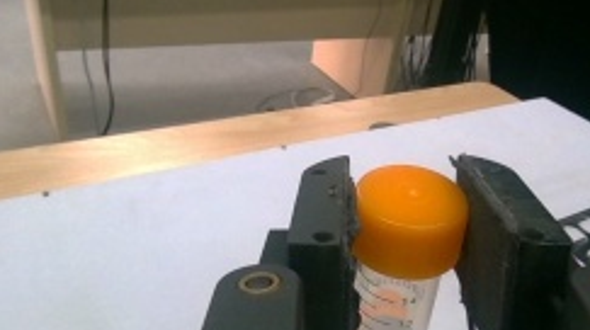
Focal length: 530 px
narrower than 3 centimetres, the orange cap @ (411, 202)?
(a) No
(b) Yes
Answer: (b)
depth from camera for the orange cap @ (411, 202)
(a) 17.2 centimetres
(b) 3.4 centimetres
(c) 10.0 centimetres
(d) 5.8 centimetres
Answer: (c)
